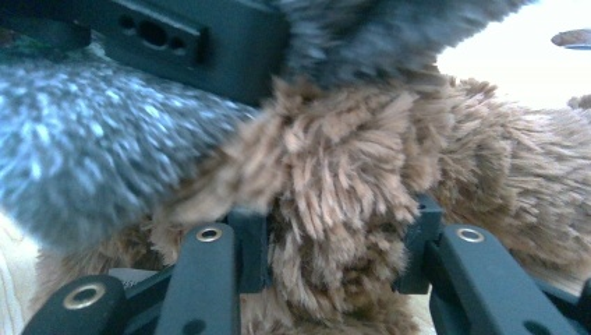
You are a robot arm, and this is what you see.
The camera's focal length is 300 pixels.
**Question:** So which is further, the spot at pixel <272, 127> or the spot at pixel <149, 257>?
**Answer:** spot at pixel <149, 257>

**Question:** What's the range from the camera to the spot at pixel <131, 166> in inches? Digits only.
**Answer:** 3.2

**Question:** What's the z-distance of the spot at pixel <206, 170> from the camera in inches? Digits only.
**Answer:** 3.6

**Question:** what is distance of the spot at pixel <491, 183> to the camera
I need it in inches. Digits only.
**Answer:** 3.8

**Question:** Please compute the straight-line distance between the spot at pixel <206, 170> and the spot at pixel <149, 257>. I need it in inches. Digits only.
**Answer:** 1.3

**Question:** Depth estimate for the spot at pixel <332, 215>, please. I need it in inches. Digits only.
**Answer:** 2.8

